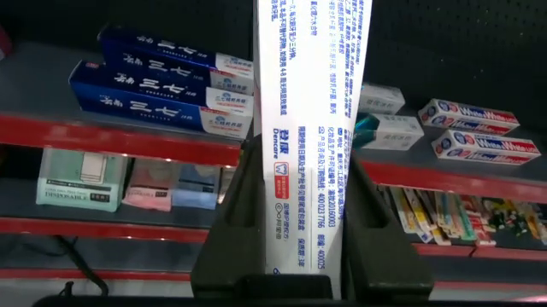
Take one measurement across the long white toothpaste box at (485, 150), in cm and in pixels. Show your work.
True size ≈ 5.0 cm
Edge pixels: (485, 161), (487, 135)
Size in pixels = √((487 - 485)² + (161 - 135)²) = 26 px
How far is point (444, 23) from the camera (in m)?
0.592
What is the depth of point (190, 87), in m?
0.378
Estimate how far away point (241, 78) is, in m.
0.423
